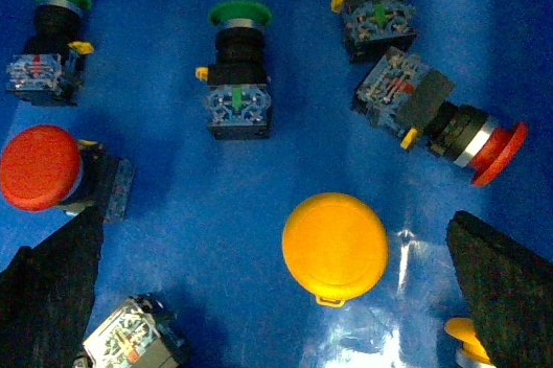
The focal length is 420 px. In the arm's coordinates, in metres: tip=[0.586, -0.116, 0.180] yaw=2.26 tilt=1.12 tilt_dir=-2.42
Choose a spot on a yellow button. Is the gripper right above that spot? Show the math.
Yellow button: at (335, 245)
Going straight down, the gripper lands at: (259, 314)
Error right in the image ≈ 0.025 m
Error up in the image ≈ 0.008 m
Image right, in the arm's axes = (cos(yaw), sin(yaw)) = (cos(2.26), sin(2.26)) = (-0.636, 0.772)
Image up, in the arm's axes = (-sin(yaw), cos(yaw)) = (-0.772, -0.636)
Move = error right × image right + error up × image up = 0.025 × (-0.636, 0.772) + 0.008 × (-0.772, -0.636) = (-0.022, 0.014) m
Goal = tip + move = (0.586, -0.116) + (-0.022, 0.014) = (0.564, -0.102) m
Length of the move = √((-0.022)² + 0.014²) = 0.026 m
Lined up (within 0.02 m)? 0.026 ≥ 0.02, so no
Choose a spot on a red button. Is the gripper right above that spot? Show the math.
Red button: at (38, 167)
Going straight down, the gripper lands at: (259, 314)
Error right in the image ≈ -0.092 m
Error up in the image ≈ 0.043 m
Image right, in the arm's axes = (cos(yaw), sin(yaw)) = (cos(2.26), sin(2.26)) = (-0.636, 0.772)
Image up, in the arm's axes = (-sin(yaw), cos(yaw)) = (-0.772, -0.636)
Move = error right × image right + error up × image up = -0.092 × (-0.636, 0.772) + 0.043 × (-0.772, -0.636) = (0.025, -0.098) m
Goal = tip + move = (0.586, -0.116) + (0.025, -0.098) = (0.611, -0.214) m
Length of the move = √(0.025² + (-0.098)²) = 0.101 m
Lined up (within 0.02 m)? 0.101 ≥ 0.02, so no
